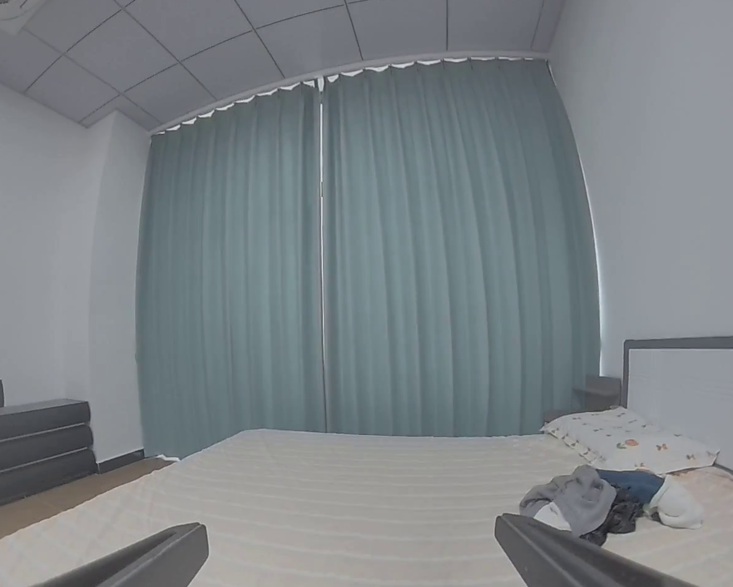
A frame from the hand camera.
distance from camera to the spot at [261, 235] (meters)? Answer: 2.19 m
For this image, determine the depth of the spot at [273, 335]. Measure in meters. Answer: 2.06 m
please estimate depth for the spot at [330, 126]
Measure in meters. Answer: 2.22 m
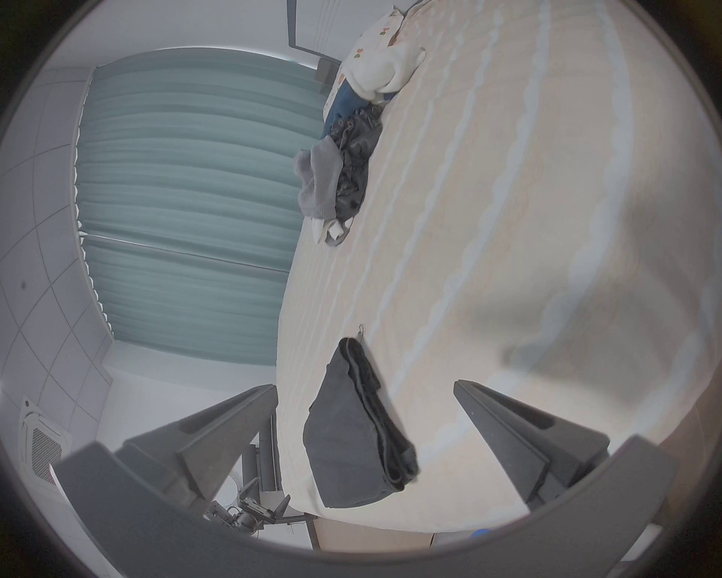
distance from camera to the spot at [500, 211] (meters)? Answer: 0.12 m
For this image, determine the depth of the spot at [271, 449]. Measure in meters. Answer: 1.76 m
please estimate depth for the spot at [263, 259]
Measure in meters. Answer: 1.70 m
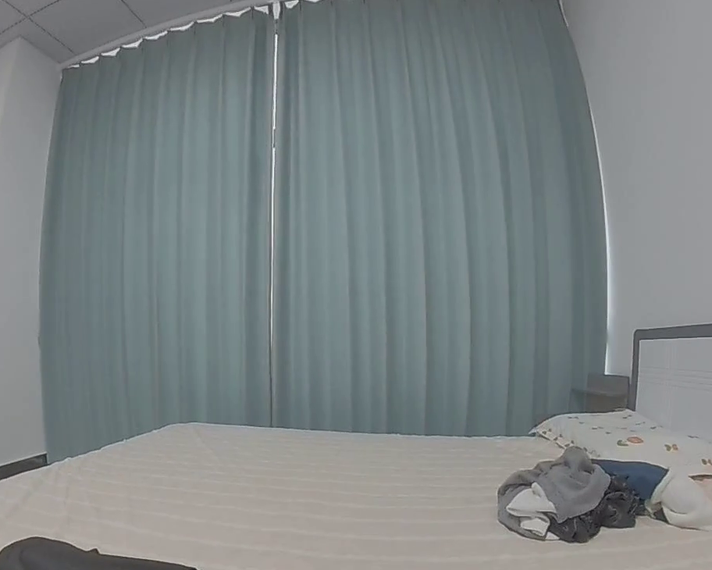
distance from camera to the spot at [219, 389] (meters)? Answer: 2.04 m
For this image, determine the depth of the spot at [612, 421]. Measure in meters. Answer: 1.33 m
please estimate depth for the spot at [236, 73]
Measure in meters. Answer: 2.33 m
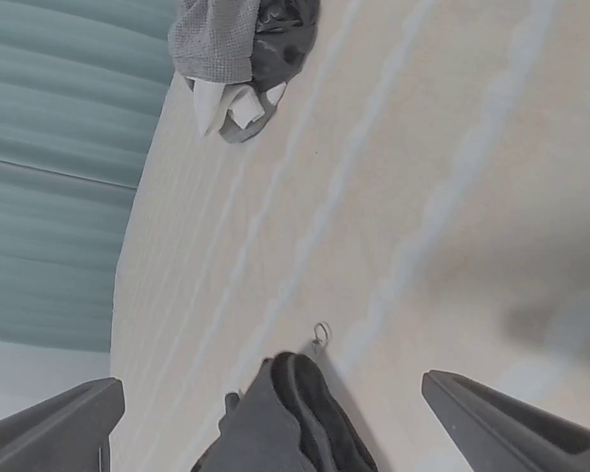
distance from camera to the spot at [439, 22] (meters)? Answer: 0.16 m
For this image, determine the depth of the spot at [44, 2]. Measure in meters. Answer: 0.94 m
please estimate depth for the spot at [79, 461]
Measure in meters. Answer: 0.06 m
